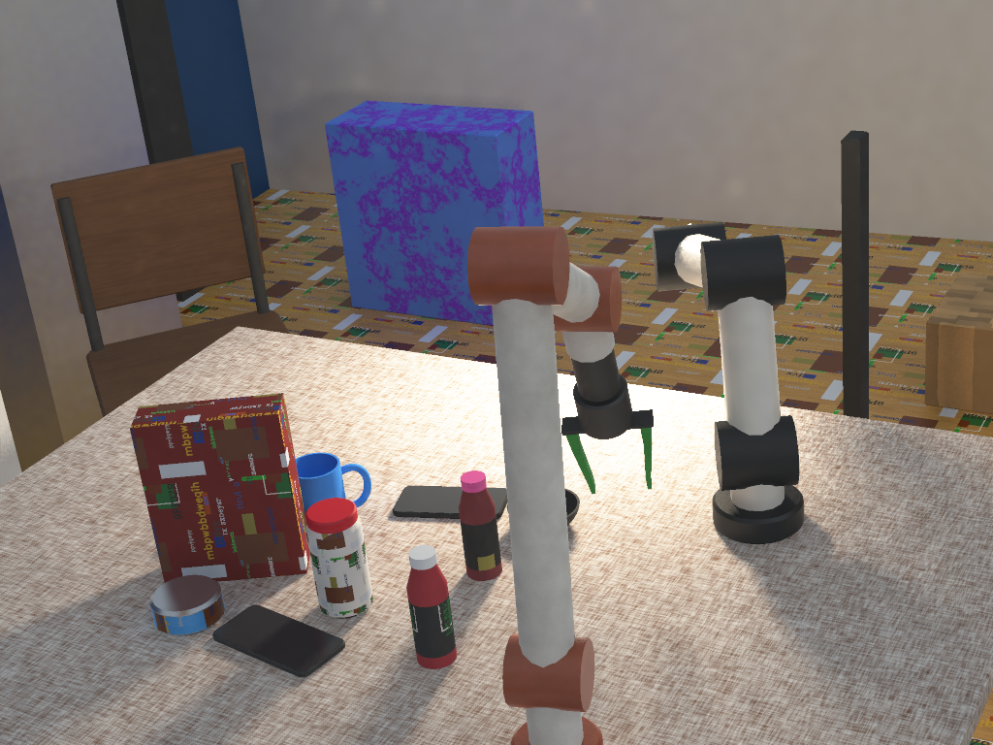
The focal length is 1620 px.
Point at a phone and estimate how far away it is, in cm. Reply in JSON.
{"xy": [440, 502], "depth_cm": 211.7}
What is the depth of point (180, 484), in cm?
195.1
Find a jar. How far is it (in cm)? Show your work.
Pixel: (338, 558)
Endpoints: (328, 498), (348, 617)
Apparent size = √((348 − 328)² + (617 − 498)²) = 121 px
Physical size ≈ 14.2 cm
Distance from the camera = focal length × physical size ÷ apparent size = 1620 × 14.2 ÷ 121 = 190.1 cm
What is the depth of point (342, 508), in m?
1.878
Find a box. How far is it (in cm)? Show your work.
Pixel: (222, 488)
Endpoints: (209, 399), (229, 580)
Apparent size = √((229 − 209)² + (580 − 399)²) = 182 px
Physical size ≈ 23.1 cm
Distance from the camera = focal length × physical size ÷ apparent size = 1620 × 23.1 ÷ 182 = 205.6 cm
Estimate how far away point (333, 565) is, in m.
1.872
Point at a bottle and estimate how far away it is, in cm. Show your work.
Pixel: (430, 610)
Endpoints: (409, 610), (449, 604)
Apparent size = √((449 − 409)² + (610 − 604)²) = 40 px
Physical size ≈ 4.4 cm
Distance from the camera = focal length × physical size ÷ apparent size = 1620 × 4.4 ÷ 40 = 178.2 cm
